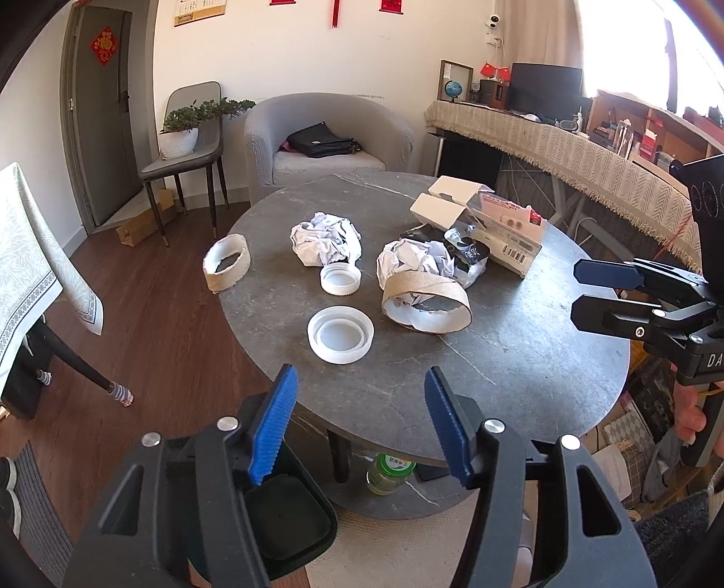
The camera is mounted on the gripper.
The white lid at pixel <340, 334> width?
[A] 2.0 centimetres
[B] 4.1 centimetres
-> B
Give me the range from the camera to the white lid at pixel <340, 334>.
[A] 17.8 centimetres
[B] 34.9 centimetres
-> A
